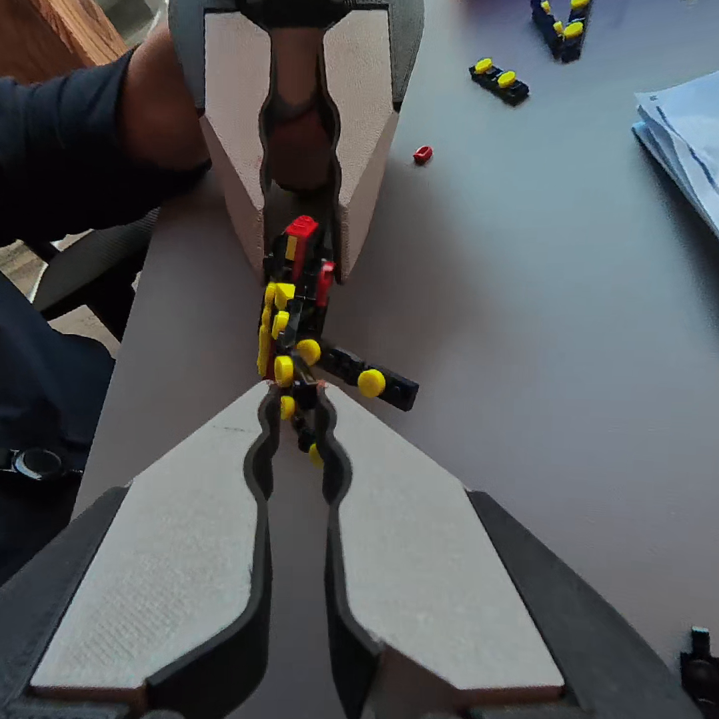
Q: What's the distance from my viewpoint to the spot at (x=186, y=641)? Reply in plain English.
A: About 62 millimeters from the camera.
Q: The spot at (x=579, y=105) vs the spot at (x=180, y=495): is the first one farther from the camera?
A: yes
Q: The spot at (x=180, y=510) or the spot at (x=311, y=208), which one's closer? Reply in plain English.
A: The spot at (x=180, y=510), it seems.
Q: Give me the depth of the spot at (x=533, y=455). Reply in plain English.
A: The spot at (x=533, y=455) sits about 172 millimeters away.
